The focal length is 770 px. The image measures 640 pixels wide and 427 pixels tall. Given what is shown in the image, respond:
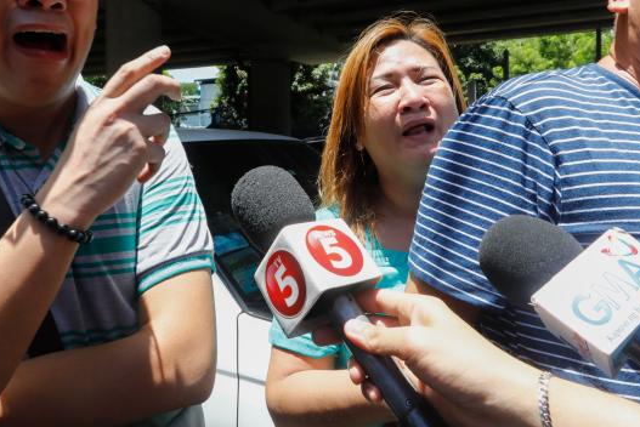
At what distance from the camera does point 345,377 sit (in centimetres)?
171

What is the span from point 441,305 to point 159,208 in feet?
2.46

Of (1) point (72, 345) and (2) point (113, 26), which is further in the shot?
(2) point (113, 26)

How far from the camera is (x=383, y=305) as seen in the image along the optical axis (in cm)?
124

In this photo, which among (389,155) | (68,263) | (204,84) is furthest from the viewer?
(204,84)

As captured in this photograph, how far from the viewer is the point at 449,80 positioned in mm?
2493

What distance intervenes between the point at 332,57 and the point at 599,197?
2177 centimetres

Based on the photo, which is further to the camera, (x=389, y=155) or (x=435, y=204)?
(x=389, y=155)

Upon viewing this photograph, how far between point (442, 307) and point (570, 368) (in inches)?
12.1

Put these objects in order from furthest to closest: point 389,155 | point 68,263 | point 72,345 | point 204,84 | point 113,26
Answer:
point 204,84 > point 113,26 > point 389,155 > point 72,345 > point 68,263

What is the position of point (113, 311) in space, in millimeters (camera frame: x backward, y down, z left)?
(-1591, 198, 418)

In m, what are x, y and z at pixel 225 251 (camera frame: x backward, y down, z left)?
(-3.07, 0.15, 0.37)

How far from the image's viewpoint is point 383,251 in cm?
216

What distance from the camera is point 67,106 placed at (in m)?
1.71

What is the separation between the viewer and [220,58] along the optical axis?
92.6ft

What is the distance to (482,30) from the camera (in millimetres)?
21363

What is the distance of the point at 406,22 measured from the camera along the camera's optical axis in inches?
99.4

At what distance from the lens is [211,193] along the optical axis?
3529mm

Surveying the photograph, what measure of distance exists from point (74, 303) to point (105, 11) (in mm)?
18302

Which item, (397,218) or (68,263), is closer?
(68,263)

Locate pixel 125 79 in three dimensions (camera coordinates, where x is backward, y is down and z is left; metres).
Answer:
(-1.36, -0.23, 0.34)

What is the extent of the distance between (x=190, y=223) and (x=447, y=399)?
0.79m

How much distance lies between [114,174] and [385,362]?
0.55 metres
